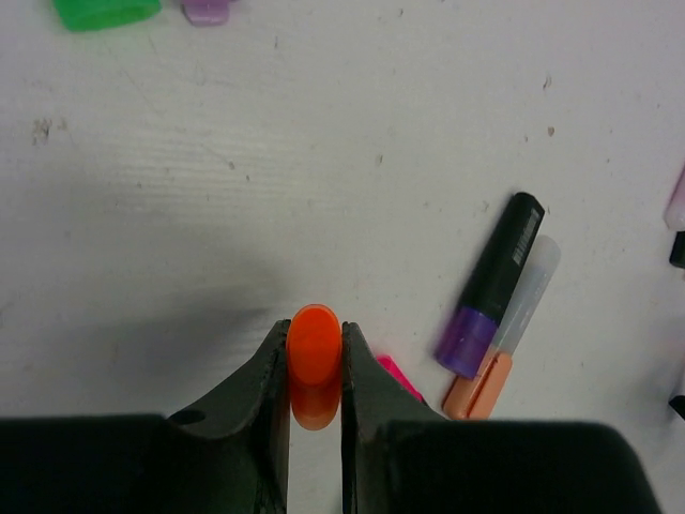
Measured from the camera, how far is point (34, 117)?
11.7 centimetres

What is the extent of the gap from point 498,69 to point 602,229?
0.151 metres

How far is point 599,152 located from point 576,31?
0.259 ft

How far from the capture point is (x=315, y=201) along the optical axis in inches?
6.64

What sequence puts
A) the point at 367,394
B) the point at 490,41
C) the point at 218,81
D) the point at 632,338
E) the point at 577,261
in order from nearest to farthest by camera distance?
the point at 367,394 → the point at 218,81 → the point at 490,41 → the point at 577,261 → the point at 632,338

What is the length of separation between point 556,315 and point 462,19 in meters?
0.191

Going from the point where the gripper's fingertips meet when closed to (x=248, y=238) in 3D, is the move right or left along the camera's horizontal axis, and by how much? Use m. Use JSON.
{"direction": "left", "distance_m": 0.029}

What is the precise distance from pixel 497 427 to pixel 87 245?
0.439 ft

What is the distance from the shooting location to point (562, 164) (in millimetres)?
257

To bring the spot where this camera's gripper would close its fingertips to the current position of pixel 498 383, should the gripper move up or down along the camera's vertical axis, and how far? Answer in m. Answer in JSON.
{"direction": "down", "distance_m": 0.042}

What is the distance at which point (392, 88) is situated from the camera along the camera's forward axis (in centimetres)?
18.1

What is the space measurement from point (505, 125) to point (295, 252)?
0.453 ft

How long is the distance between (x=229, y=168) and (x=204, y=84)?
0.029 metres

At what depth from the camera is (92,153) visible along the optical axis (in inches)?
4.94

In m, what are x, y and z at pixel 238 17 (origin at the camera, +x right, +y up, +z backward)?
(-0.038, 0.084, -0.142)

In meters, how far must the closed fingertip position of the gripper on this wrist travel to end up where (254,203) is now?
0.053

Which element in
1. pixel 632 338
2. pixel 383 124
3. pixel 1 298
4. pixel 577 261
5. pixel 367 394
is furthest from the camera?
pixel 632 338

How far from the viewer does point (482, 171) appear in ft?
0.717

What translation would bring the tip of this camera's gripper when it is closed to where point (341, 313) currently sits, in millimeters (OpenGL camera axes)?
(5, 1, -35)

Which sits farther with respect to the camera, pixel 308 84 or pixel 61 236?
pixel 308 84

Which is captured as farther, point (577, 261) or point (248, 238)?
point (577, 261)

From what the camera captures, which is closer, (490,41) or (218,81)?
(218,81)

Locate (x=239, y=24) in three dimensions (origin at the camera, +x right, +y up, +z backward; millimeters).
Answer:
(-38, 82, -143)

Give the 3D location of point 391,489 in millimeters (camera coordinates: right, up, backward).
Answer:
(5, -27, -48)

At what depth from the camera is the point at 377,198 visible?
0.607ft

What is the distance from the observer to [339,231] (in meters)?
0.177

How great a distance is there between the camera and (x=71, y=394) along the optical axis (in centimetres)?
13.1
